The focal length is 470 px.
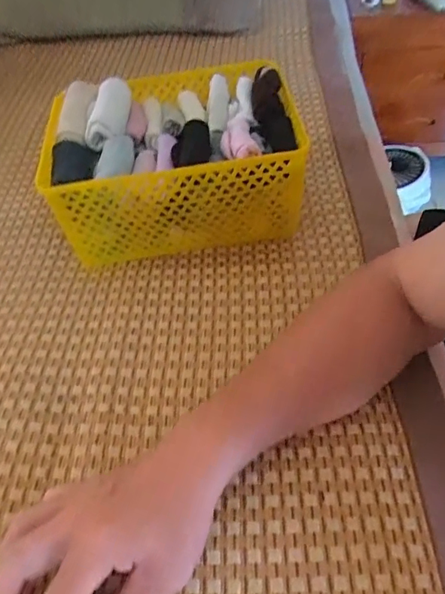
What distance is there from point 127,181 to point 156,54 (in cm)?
55.1

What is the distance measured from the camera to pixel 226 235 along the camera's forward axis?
0.527 m

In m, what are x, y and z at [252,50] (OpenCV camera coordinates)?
(0.056, -0.468, 0.896)

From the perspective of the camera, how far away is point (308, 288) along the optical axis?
49.1cm

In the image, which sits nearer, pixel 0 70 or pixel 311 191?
pixel 311 191

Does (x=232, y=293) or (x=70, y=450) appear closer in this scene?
(x=70, y=450)

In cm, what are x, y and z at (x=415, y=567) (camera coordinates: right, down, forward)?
(13.7, 19.1, 33.3)

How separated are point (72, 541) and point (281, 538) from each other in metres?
0.148

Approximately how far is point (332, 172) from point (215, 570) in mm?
460

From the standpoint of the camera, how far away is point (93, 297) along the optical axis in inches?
19.70

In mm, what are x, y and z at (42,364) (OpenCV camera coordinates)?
(-172, 64, 452)

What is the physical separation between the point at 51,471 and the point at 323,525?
0.221 meters

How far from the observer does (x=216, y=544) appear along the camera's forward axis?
34.5 cm

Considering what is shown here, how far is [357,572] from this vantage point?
32.8 centimetres

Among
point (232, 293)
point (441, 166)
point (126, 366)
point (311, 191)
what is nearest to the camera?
point (126, 366)

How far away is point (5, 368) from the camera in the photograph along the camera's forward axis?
44.9cm

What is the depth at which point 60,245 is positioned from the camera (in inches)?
22.20

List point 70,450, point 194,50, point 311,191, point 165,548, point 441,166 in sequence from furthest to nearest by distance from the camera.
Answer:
point 441,166 → point 194,50 → point 311,191 → point 70,450 → point 165,548

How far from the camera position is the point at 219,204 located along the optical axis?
0.487 metres

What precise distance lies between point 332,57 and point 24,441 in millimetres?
752

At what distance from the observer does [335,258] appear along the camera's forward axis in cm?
51.2

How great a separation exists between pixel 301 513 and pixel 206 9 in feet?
2.852

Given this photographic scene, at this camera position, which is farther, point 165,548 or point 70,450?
point 70,450
